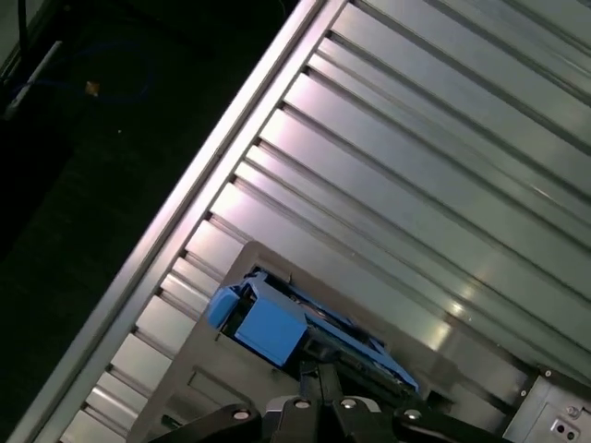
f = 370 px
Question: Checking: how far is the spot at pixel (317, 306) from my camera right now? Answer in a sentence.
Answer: The spot at pixel (317, 306) appears at a camera distance of 28.3 cm.

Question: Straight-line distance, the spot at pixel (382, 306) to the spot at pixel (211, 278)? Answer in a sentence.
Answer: The distance of the spot at pixel (382, 306) from the spot at pixel (211, 278) is about 15.3 cm.

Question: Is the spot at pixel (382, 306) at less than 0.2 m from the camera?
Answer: no

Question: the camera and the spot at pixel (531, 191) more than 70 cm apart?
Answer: no

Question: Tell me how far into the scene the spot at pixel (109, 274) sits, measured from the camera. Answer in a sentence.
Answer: The spot at pixel (109, 274) lies at roughly 108.0 cm from the camera.

